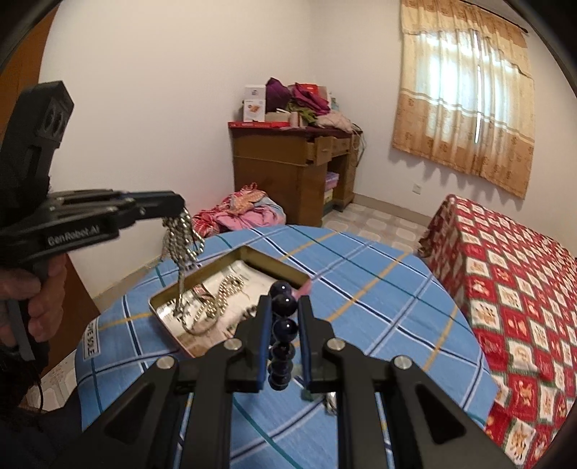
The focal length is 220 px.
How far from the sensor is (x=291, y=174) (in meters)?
1.262

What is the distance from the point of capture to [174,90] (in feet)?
2.880

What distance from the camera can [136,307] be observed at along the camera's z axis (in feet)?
0.930

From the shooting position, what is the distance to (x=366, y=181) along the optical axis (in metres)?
2.127

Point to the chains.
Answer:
(181, 241)

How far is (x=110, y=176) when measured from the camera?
808mm

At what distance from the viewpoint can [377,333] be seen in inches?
10.82

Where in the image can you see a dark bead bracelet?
(284,326)

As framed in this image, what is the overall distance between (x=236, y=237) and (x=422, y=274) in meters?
0.397

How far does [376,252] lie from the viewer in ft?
1.428

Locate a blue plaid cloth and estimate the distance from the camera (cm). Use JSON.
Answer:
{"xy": [378, 307], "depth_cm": 31.4}

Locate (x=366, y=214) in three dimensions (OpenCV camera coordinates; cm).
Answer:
(83.6, -31.4, 206.8)

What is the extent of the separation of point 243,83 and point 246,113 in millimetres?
291

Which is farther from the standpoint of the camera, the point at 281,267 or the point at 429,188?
the point at 429,188

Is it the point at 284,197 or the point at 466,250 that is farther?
the point at 284,197

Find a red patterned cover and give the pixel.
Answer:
(522, 288)

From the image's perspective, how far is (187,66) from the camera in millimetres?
853

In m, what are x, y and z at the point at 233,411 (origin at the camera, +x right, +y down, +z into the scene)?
(-0.052, 0.177, 0.186)

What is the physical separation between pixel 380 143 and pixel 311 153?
45.28 inches

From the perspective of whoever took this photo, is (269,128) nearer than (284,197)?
Yes

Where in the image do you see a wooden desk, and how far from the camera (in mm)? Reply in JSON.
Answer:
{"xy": [288, 172], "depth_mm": 1270}

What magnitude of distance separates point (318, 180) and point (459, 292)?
3.757 feet
